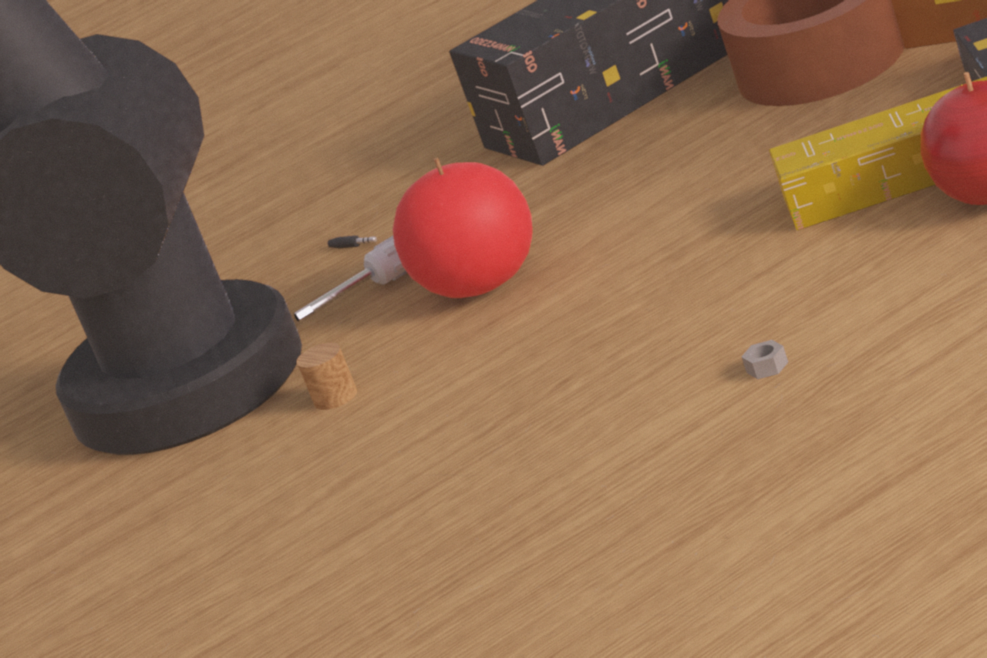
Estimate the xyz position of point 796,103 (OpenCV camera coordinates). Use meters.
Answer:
(0.186, -0.138, 1.725)

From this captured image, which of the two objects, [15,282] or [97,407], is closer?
[97,407]

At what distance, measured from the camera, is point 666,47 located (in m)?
1.802

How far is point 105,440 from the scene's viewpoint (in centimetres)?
160.2

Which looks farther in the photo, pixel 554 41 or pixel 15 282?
pixel 15 282

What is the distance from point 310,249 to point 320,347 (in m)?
0.209

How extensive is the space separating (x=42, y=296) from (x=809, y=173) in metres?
0.561

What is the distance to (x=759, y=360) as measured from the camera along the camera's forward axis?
56.57 inches

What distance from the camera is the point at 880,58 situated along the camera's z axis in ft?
5.649

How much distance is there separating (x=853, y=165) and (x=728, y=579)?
13.86 inches

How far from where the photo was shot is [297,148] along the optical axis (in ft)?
6.355

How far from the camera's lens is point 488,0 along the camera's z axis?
2.071 metres

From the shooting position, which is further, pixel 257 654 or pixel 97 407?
pixel 97 407

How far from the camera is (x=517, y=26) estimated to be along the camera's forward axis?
5.880 ft

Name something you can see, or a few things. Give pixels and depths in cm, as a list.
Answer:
- plug (349, 241): 175.3 cm
- nut (765, 359): 143.6 cm

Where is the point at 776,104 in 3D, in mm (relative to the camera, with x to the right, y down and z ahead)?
(174, -139, 1733)

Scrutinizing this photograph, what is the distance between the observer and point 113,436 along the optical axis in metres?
1.597

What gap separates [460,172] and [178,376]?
0.199 metres
